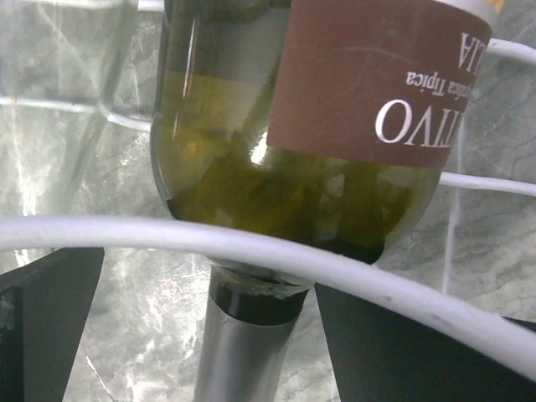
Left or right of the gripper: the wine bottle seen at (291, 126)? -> Right!
